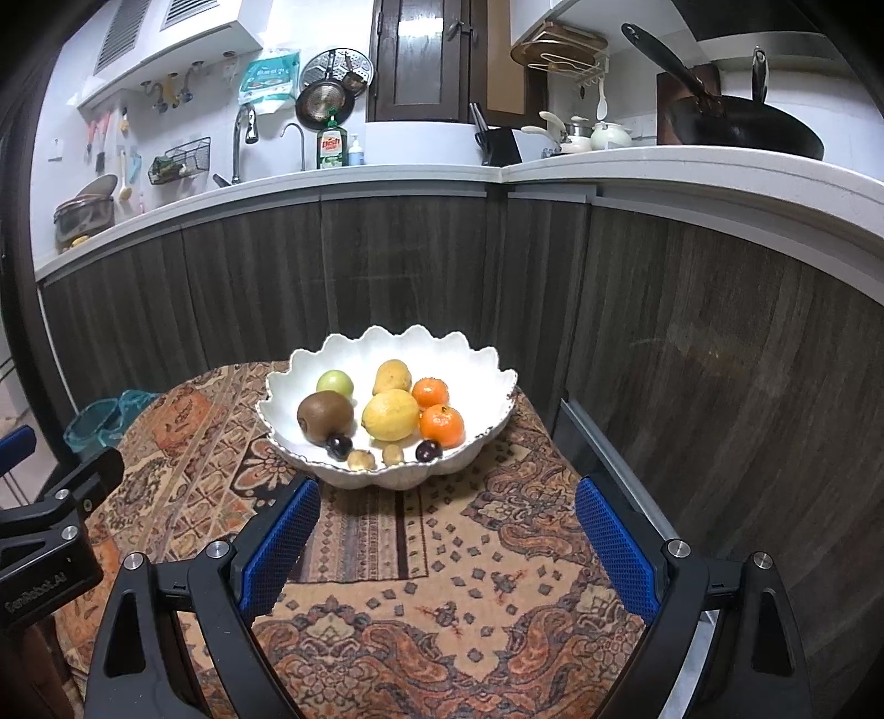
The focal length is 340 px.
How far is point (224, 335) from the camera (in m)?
0.781
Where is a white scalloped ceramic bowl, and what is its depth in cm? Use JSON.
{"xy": [480, 390], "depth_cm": 41.0}
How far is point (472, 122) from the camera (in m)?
1.076
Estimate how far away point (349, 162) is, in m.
1.018
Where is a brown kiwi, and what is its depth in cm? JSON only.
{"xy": [324, 413], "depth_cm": 33.8}
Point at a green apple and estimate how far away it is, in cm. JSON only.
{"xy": [336, 380], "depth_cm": 39.1}
